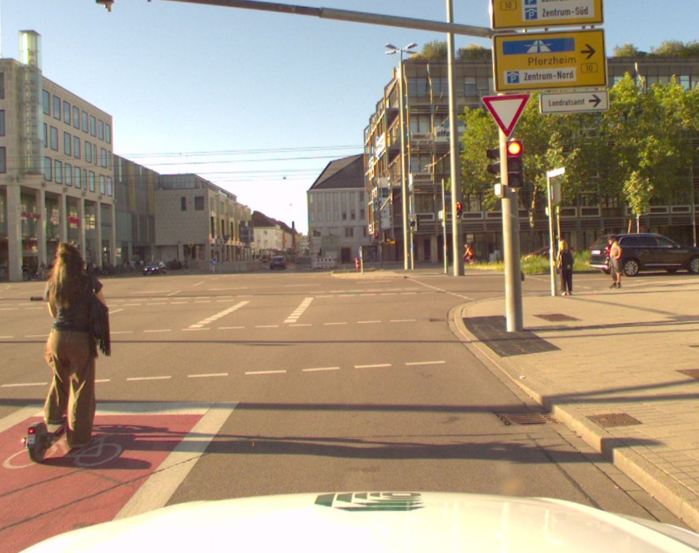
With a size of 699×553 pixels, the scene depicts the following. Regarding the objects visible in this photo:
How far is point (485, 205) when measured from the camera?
72541mm

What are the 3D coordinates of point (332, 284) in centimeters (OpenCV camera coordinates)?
(-67, 28, 2610)

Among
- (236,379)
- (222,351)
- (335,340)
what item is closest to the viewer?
(236,379)

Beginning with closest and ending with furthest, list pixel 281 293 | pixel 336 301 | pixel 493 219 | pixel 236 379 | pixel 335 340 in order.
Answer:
pixel 236 379
pixel 335 340
pixel 336 301
pixel 281 293
pixel 493 219

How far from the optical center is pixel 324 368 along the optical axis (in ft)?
27.1

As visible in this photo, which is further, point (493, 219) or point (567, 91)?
point (493, 219)

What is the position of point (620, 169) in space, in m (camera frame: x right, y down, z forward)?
(24.26, -9.46, 57.14)

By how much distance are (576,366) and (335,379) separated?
2.89 m

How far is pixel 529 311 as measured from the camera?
46.6ft

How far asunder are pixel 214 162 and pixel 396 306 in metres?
23.2

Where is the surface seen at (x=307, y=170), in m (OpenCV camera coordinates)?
(-2.21, -5.58, 34.14)

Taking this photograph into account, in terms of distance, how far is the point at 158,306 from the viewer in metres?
18.7

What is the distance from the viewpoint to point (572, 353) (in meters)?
8.57

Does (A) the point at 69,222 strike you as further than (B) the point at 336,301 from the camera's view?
Yes

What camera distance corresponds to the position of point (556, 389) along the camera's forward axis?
259 inches

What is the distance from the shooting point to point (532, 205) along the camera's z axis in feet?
217

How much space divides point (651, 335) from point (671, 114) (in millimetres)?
54803

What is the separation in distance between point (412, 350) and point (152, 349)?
402cm

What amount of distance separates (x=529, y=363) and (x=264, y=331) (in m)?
5.43

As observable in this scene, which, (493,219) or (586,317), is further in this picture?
(493,219)

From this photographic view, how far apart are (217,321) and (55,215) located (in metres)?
71.7

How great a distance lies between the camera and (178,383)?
7543mm

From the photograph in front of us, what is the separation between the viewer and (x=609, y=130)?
59.6m
